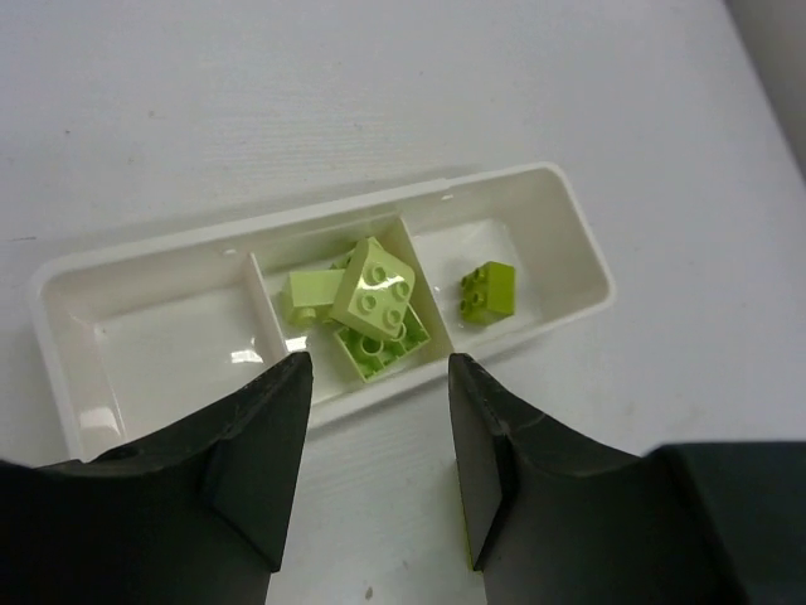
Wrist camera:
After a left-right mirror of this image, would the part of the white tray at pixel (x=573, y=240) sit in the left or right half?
Left
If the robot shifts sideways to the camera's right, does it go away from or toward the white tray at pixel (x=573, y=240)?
Toward
